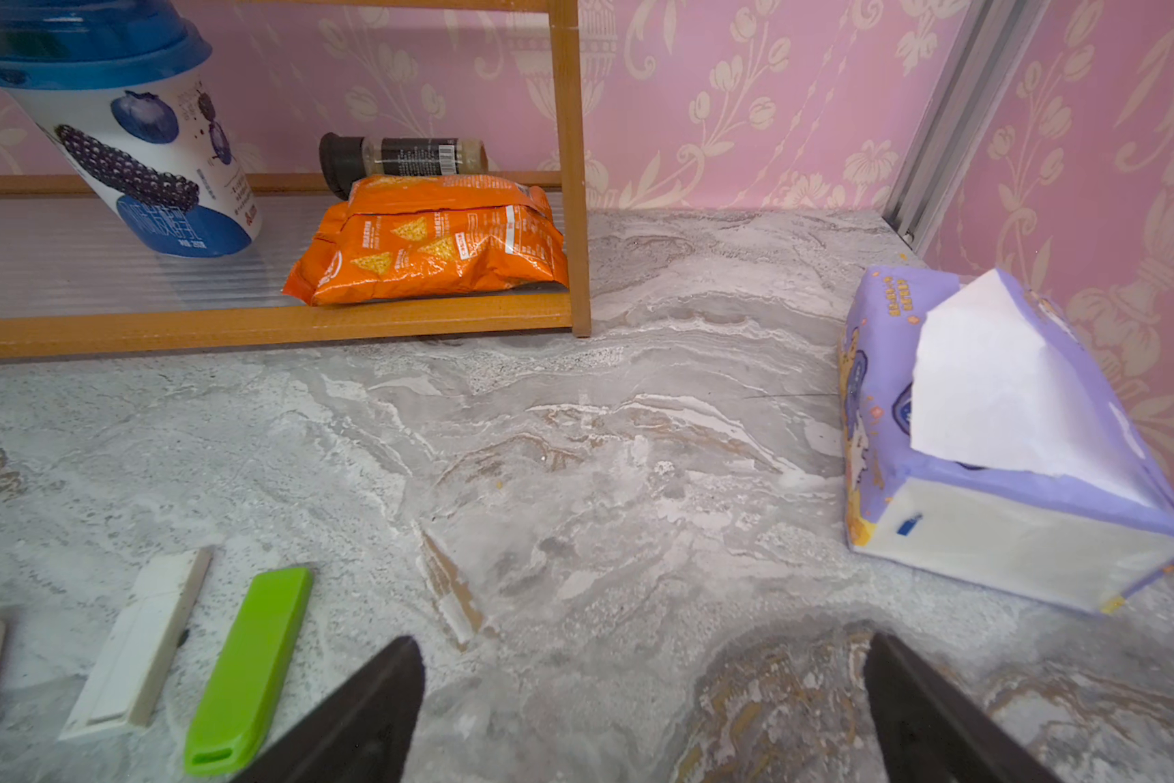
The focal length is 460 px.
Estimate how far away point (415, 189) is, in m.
0.280
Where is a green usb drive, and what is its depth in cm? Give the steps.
Pixel: (241, 695)
Endpoints: (218, 658), (282, 685)
Size in the image = √((282 − 218)² + (685 − 658)²) = 69 px
True size ≈ 2.3 cm
Depth = focal length × true size / size in the image = 460 × 2.3 / 69 = 15.3 cm
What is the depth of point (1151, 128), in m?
0.271
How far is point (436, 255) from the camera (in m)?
0.248
